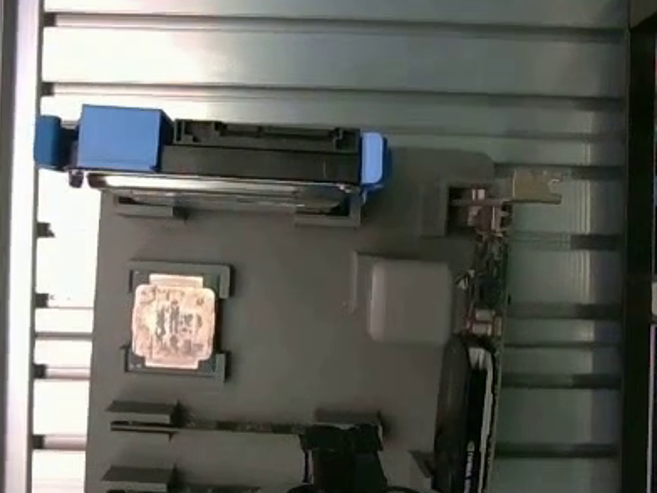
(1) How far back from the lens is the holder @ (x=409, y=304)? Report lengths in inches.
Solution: 9.1
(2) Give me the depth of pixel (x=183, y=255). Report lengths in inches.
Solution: 14.2
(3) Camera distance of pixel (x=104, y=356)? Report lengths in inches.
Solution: 14.1
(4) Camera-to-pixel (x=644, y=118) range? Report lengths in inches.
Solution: 14.3
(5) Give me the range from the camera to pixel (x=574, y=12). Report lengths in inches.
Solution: 14.9
